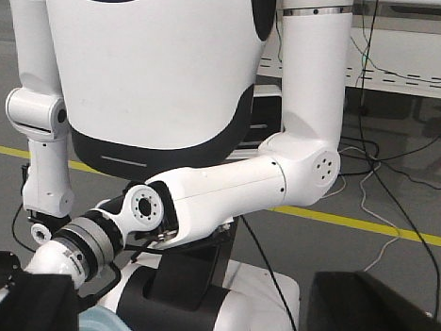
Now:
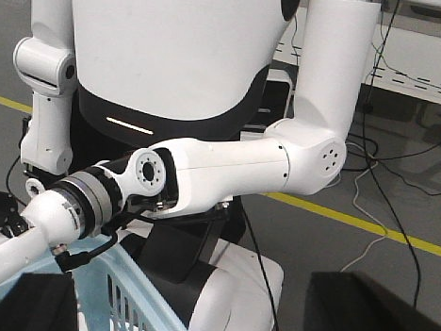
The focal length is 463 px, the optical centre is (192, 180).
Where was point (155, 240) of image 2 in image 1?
[166, 270]
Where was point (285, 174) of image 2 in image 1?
[282, 189]
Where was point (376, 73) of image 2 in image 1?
[365, 75]
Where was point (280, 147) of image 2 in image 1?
[273, 163]
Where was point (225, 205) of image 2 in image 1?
[227, 227]
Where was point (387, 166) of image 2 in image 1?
[391, 166]
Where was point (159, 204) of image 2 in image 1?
[160, 236]
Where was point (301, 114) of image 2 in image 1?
[290, 128]
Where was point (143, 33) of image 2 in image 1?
[125, 71]
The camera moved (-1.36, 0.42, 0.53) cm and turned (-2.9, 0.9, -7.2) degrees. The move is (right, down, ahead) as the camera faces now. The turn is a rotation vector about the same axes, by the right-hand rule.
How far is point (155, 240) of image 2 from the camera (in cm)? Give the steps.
In image 1: (166, 270)
Lens distortion: small
Corrected for the turn = (166, 270) rotated by (2.9, -0.9, 7.2) degrees = (149, 242)
Disparity in x = 149 - 155 = -6 px, too small to triangulate
Depth by eye ≈ 101.0 cm
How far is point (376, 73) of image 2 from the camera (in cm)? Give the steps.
In image 1: (365, 75)
Lens distortion: small
Corrected for the turn = (365, 75) rotated by (2.9, -0.9, 7.2) degrees = (372, 73)
Disparity in x = 372 - 376 = -4 px, too small to triangulate
Depth by eye ≈ 209.5 cm
